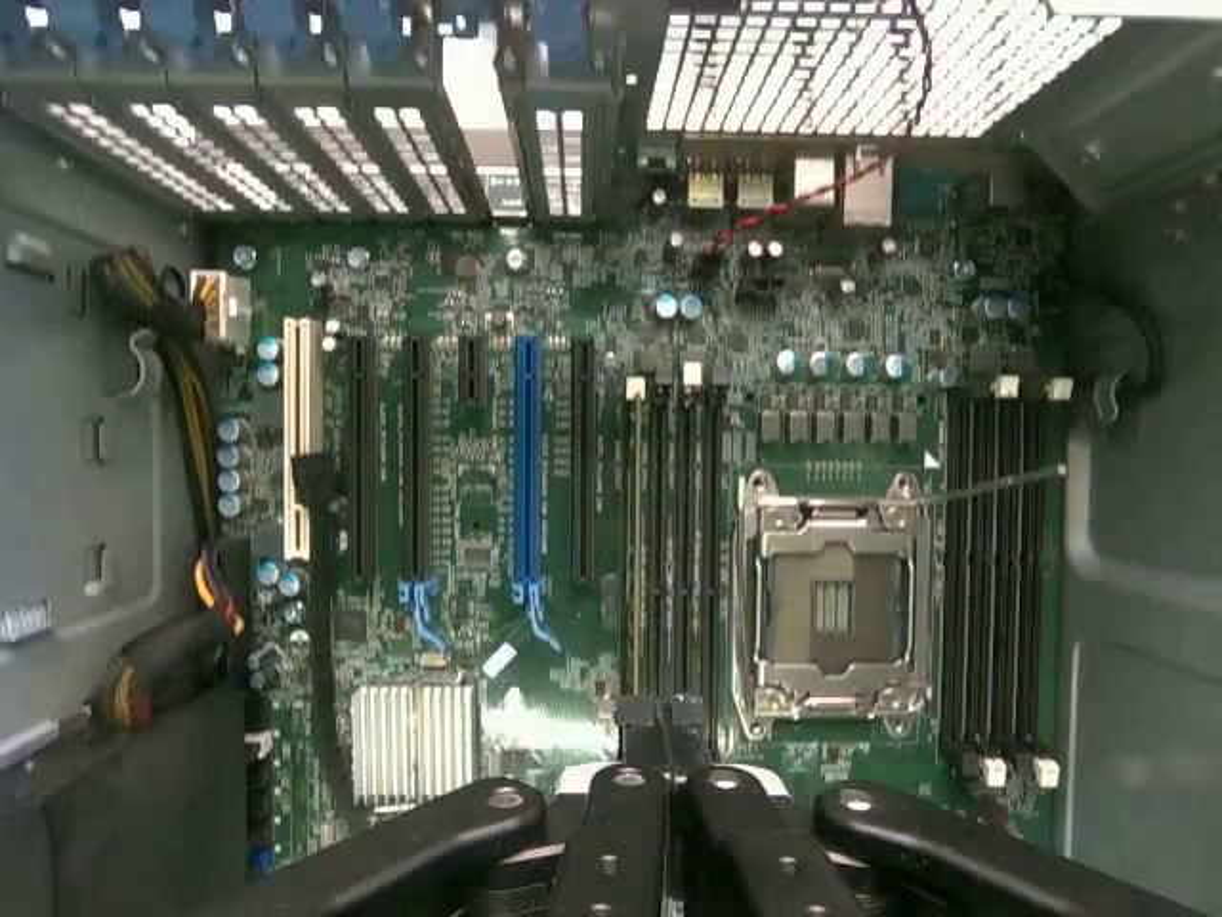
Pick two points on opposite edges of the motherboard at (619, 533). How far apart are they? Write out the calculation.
True span: about 30.8 cm
Opposite edges: (251, 543), (1058, 523)
Apparent span = sqrt((1058 - 251)^2 + (543 - 523)^2) = 807 px
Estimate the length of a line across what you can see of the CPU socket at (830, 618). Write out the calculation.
True span: about 8.3 cm
Opposite edges: (830, 497), (830, 717)
Apparent span = 717 - 497 = 220 px
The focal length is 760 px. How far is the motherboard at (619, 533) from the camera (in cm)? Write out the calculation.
Depth = focal length * true span / apparent span = 760 * 30.8 / 807 = 29.0 cm
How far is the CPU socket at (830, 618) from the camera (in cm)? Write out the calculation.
Depth = focal length * true span / apparent span = 760 * 8.3 / 220 = 28.7 cm
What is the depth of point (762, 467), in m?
0.285
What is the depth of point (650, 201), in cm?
27.9
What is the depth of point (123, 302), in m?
0.212
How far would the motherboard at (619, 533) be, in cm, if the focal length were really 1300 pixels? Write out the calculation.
Depth = focal length * true span / apparent span = 1300 * 30.8 / 807 = 49.6 cm
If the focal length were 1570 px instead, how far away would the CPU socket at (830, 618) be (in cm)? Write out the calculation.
Depth = focal length * true span / apparent span = 1570 * 8.3 / 220 = 59.2 cm
